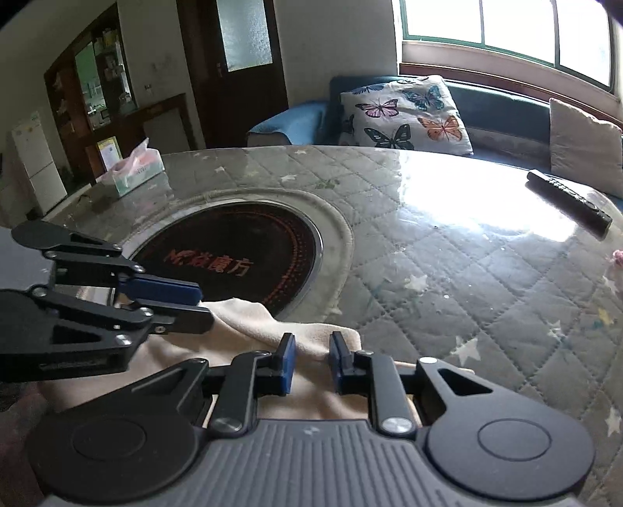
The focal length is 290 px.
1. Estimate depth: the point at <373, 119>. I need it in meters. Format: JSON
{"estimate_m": 1.312}
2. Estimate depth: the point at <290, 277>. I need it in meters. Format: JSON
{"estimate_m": 0.254}
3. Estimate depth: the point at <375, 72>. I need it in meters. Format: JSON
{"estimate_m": 1.573}
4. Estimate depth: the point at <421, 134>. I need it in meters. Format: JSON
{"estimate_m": 1.257}
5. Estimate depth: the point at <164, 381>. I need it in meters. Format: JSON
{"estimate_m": 0.073}
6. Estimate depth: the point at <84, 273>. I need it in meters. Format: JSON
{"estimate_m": 0.144}
